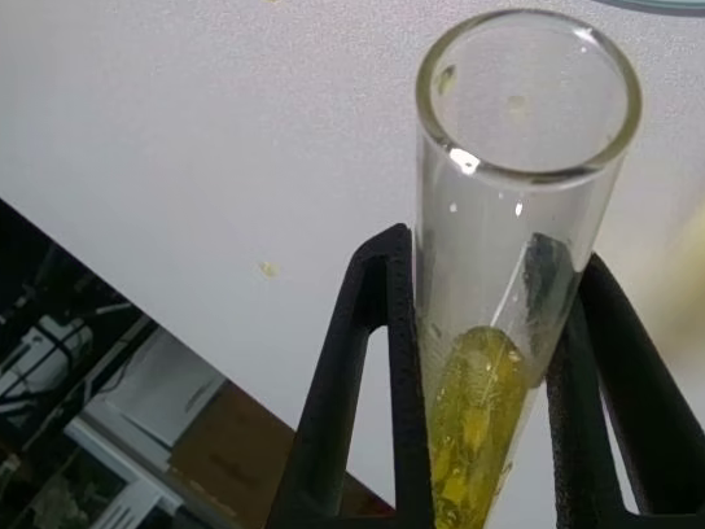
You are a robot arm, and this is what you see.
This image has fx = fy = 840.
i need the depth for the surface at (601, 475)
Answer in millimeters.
85 millimeters
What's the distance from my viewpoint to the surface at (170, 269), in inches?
15.8 inches
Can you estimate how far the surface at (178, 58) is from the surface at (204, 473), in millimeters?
2255 millimeters
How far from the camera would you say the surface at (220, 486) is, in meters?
2.371 meters
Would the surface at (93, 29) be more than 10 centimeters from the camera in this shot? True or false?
True
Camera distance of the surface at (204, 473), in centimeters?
239.0 centimeters
